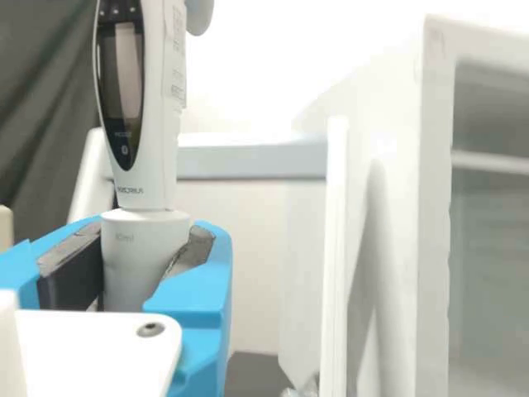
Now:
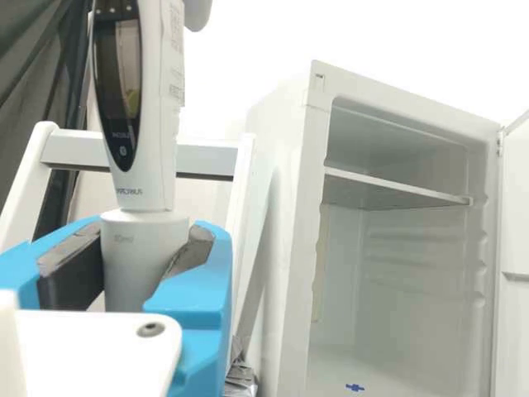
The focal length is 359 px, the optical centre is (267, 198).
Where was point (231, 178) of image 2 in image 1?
[322, 177]
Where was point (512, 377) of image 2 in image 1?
out of view
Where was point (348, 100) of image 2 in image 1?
[474, 62]
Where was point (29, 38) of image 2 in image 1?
[72, 40]
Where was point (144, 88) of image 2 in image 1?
moved
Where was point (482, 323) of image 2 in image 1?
out of view
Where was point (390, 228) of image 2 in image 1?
[501, 218]
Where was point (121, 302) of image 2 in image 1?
moved
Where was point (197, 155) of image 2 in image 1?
[278, 152]
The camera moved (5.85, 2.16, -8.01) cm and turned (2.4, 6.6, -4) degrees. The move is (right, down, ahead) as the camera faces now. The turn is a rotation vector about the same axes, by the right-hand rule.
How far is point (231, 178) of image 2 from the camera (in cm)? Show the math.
In image 1: (322, 177)
Lens distortion: small
Corrected for the turn = (322, 177) rotated by (-2.4, -6.6, 4) degrees = (281, 195)
Disparity in x = 281 - 231 = 50 px
Pixels from centre = 281 - 267 = 14 px
Depth = (focal length * move right - pixels from centre * move ahead) / disparity = (359 * 5.85 - 14 * (-8.01)) / 50 = (2100.15 - (-112.14)) / 50 = 2212.29 / 50 = 44.2 cm
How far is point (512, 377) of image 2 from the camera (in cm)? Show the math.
In image 1: out of view, so can't triangulate
Depth by eye ~ 43.0 cm
